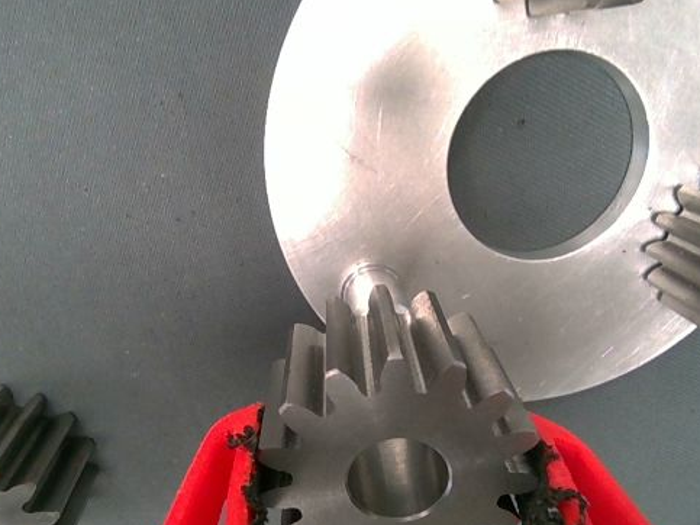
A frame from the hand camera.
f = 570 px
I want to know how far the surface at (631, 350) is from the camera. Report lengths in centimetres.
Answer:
16.2 centimetres
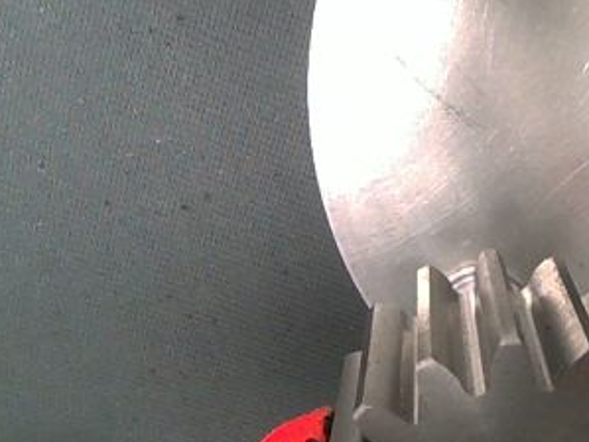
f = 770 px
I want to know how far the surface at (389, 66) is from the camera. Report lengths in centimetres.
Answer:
11.4 centimetres
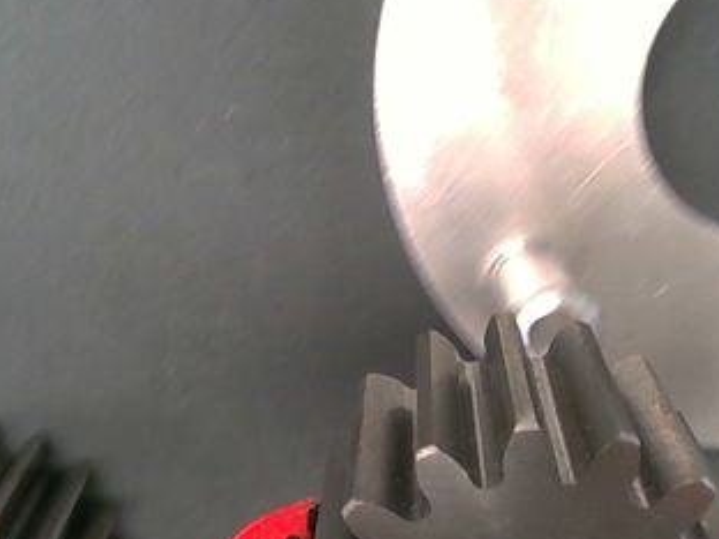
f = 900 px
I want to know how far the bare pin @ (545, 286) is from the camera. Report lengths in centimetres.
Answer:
14.9 centimetres
